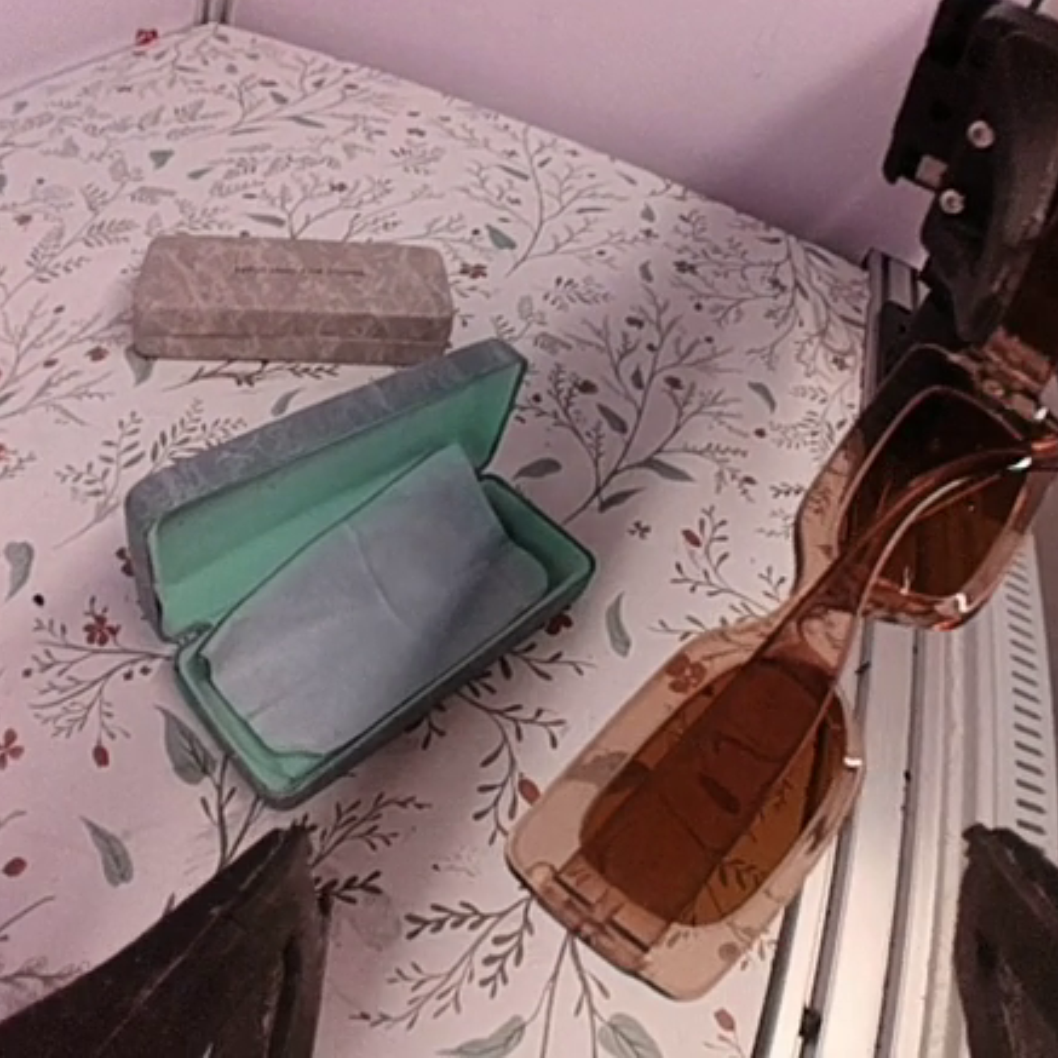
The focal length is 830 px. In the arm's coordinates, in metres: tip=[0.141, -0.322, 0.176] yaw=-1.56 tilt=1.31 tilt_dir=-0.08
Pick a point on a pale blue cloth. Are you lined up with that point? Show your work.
Pale blue cloth: at (388, 599)
Spot straight below the gripper: (464, 1047)
Gap right in the image ≈ -0.048 m
Gap up in the image ≈ 0.155 m
Image right, in the arm's axes = (cos(yaw), sin(yaw)) = (cos(-1.56), sin(-1.56)) = (0.011, -1.000)
Image up, in the arm's axes = (-sin(yaw), cos(yaw)) = (1.000, 0.011)
Move = gap right * image right + gap up * image up = -0.048 * (0.011, -1.000) + 0.155 * (1.000, 0.011) = (0.154, 0.050) m
Target = tip + move = (0.141, -0.322) + (0.154, 0.050) = (0.295, -0.272) m
Distance to move = sqrt(0.154^2 + 0.050^2) = 0.162 m
Lined up (within 0.02 m)? 0.162 >= 0.02, so no
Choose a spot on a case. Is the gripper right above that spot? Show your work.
Case: at (226, 514)
Spot straight below the gripper: (464, 1047)
Gap right in the image ≈ -0.100 m
Gap up in the image ≈ 0.126 m
Image right, in the arm's axes = (cos(yaw), sin(yaw)) = (cos(-1.56), sin(-1.56)) = (0.011, -1.000)
Image up, in the arm's axes = (-sin(yaw), cos(yaw)) = (1.000, 0.011)
Move = gap right * image right + gap up * image up = -0.100 * (0.011, -1.000) + 0.126 * (1.000, 0.011) = (0.125, 0.101) m
Target = tip + move = (0.141, -0.322) + (0.125, 0.101) = (0.266, -0.221) m
Distance to move = sqrt(0.125^2 + 0.101^2) = 0.161 m
Lined up (within 0.02 m)? 0.161 >= 0.02, so no
